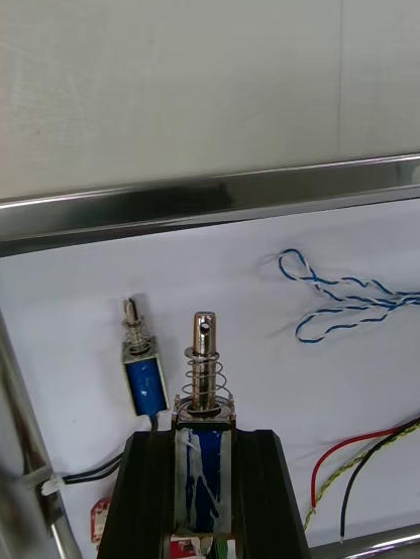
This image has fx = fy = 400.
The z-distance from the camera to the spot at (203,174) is 14.7 centimeters.
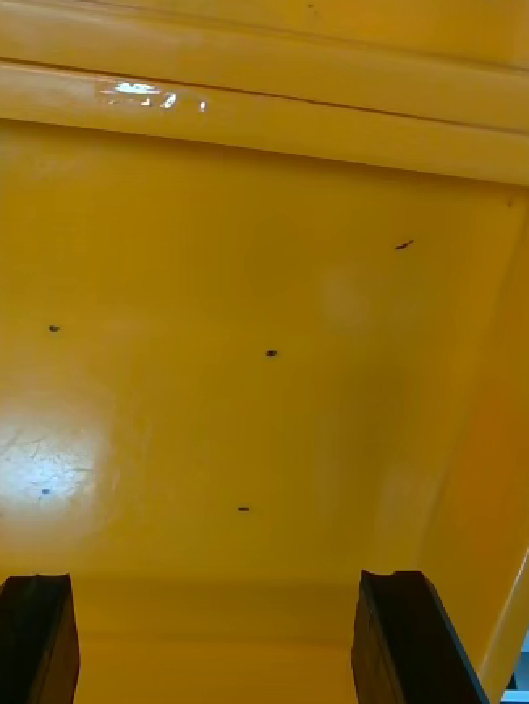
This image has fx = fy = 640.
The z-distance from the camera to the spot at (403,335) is 28.9 centimeters.
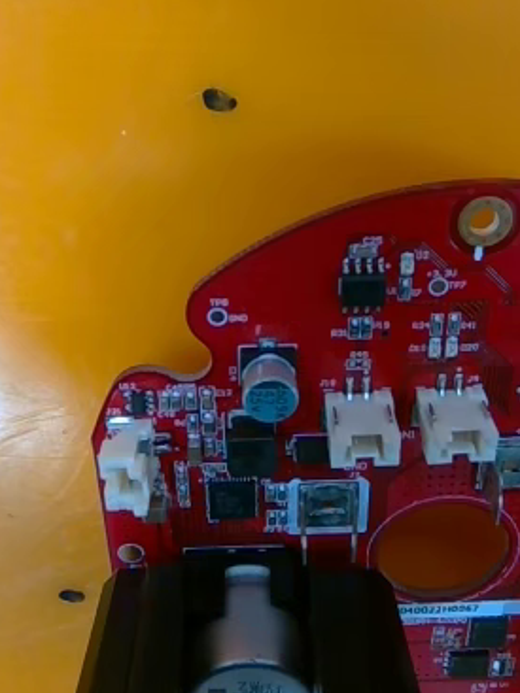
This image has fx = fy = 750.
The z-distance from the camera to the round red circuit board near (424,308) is 8.3 centimeters.
